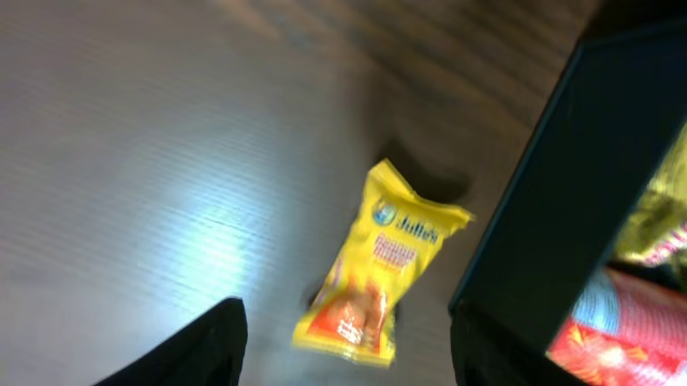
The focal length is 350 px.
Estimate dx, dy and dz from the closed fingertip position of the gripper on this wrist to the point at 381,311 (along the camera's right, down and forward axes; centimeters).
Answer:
(2.1, 3.2, 9.7)

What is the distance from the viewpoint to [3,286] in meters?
0.213

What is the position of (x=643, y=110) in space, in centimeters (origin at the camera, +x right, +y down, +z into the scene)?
(12.6, -3.5, 14.6)

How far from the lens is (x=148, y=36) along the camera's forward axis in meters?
0.184

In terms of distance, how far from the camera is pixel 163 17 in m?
0.182

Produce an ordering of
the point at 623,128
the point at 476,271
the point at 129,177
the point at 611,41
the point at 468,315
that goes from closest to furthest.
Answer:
1. the point at 468,315
2. the point at 623,128
3. the point at 611,41
4. the point at 129,177
5. the point at 476,271

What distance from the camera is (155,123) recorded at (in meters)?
0.195

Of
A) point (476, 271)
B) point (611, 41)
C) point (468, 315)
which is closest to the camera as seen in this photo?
point (468, 315)

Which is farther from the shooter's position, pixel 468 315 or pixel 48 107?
pixel 48 107

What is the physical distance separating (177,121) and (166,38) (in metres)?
0.044

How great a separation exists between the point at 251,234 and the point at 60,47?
14.2 centimetres

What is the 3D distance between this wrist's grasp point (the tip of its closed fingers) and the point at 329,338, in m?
0.123

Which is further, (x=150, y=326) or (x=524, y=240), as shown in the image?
(x=150, y=326)

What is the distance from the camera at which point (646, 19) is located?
196 mm

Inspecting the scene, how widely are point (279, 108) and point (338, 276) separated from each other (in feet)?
0.346

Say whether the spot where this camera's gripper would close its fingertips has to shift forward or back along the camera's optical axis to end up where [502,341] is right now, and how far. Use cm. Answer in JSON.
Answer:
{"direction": "back", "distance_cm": 2.7}

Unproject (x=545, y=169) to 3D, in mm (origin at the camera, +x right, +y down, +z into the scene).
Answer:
(111, -13, 192)

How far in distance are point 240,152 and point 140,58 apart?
72 millimetres

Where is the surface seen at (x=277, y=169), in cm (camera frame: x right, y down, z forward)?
(-4.0, -1.4, 20.6)

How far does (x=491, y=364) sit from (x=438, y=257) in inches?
6.29

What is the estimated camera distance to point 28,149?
194 mm

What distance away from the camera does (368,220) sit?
0.191 metres

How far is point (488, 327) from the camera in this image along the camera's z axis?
0.075 m

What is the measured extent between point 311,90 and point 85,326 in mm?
209

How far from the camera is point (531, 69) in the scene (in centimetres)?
20.0

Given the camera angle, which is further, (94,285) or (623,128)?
(94,285)

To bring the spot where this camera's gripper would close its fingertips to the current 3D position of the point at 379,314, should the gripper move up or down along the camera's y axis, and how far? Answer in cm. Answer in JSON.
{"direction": "down", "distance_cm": 3.4}
